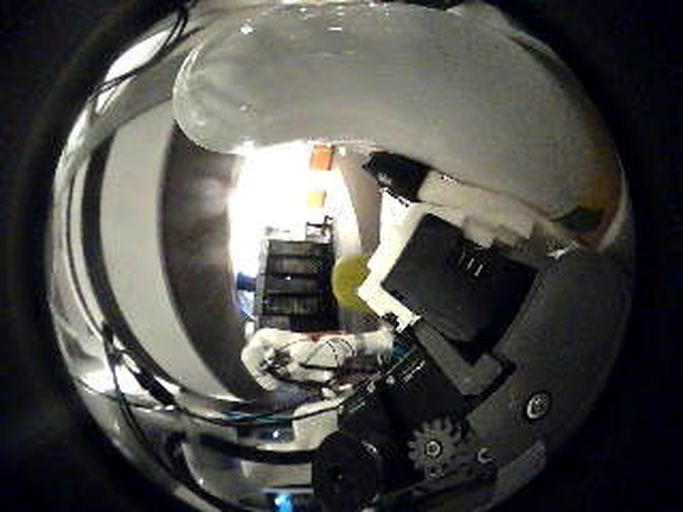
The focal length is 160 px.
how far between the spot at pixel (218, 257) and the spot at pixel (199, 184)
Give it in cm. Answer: Roughly 120.6 centimeters in a straight line.
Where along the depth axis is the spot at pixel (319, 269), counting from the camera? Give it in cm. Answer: Estimated at 407.9 centimeters.
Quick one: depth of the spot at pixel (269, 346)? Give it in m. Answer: That's 0.552 meters.
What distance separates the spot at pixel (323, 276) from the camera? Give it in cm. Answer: About 399.5 centimeters from the camera.
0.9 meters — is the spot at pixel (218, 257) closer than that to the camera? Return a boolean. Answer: false
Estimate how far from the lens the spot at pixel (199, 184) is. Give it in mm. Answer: That's 1423 millimeters.
